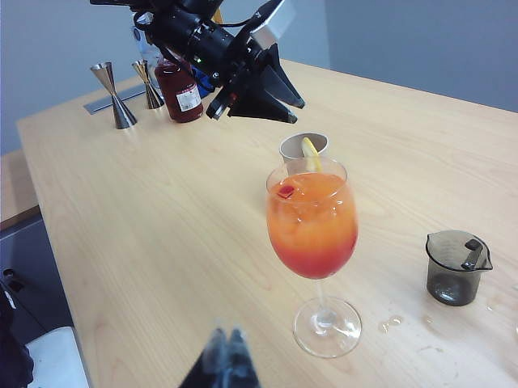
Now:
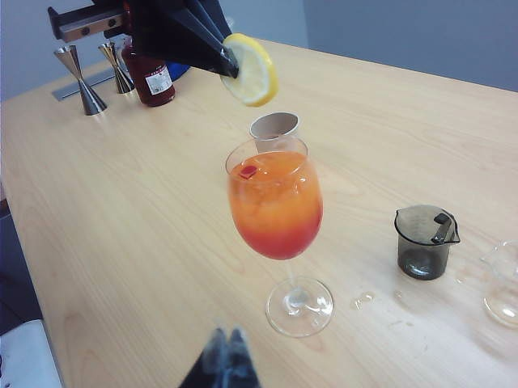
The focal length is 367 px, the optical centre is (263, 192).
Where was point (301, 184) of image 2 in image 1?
[339, 206]
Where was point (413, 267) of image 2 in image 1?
[442, 292]
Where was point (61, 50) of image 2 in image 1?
[98, 66]
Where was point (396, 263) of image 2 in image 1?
[426, 287]
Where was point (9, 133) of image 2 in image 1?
[42, 143]
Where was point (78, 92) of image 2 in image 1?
[110, 106]
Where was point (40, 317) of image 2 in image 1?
[71, 324]
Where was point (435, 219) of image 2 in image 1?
[466, 245]
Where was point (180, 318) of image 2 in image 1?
[208, 332]
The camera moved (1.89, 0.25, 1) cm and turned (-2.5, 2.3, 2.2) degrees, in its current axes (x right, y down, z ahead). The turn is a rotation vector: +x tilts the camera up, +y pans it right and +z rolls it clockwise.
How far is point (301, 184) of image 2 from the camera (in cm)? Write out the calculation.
In image 1: (339, 206)
Lens distortion: small
Corrected for the turn = (339, 206) rotated by (2.5, -2.3, -2.2) degrees = (324, 187)
Parallax in x = 324 - 301 = 23 px
Pixels from centre = 324 - 263 = 61 px
Depth = (focal length × move right - pixels from centre × move ahead) / parallax = (367 × 1.89 - 61 × 1) / 23 = (693.63 - 61) / 23 = 632.63 / 23 = 27.5 cm
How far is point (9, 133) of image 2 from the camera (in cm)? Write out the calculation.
In image 1: (42, 143)
Lens distortion: small
Corrected for the turn = (42, 143) rotated by (2.5, -2.3, -2.2) degrees = (18, 134)
Parallax in x = 18 - 9 = 9 px, too small to triangulate
Depth by eye ≈ 95.7 cm
